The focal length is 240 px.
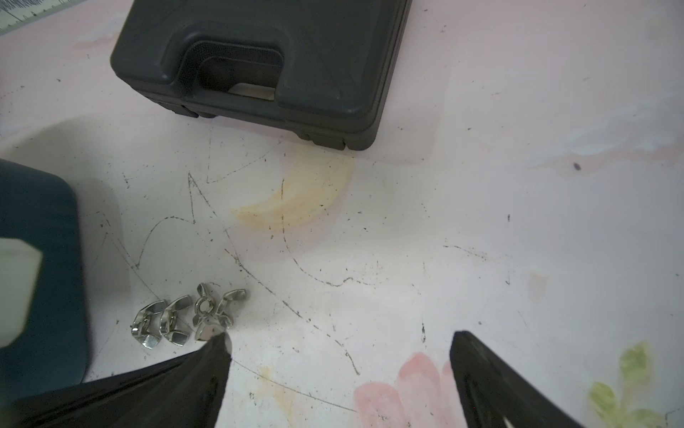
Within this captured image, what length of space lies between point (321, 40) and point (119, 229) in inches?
10.47

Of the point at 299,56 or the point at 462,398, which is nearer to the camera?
the point at 462,398

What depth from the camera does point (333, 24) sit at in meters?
0.16

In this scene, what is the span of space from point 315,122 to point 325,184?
0.188 feet

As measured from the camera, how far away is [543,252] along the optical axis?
17.6cm

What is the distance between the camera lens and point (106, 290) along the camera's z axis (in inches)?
9.45

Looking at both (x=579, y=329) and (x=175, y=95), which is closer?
(x=579, y=329)

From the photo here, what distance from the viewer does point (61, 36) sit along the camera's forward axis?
1.045 ft

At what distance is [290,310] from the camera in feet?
0.67

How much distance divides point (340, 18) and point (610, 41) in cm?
21.9

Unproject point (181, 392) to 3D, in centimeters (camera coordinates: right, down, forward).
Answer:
(-4.5, 4.9, 6.8)

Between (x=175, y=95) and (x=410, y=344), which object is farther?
(x=175, y=95)

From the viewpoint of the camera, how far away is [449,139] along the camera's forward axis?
0.664ft

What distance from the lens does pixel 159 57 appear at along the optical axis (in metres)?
0.19

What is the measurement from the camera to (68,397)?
3.83 inches

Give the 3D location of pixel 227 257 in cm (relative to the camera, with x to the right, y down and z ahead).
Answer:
(-10.3, 4.2, 22.2)

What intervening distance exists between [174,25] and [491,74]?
0.870 feet
